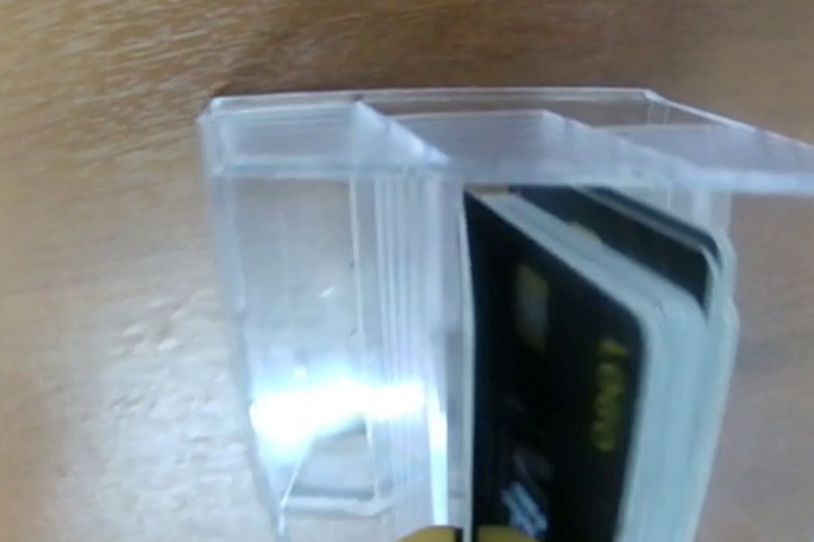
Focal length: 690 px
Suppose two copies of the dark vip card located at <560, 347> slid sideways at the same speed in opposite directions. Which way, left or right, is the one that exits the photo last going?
Left.
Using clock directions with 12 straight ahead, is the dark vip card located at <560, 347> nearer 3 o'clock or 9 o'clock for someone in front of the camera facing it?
9 o'clock.
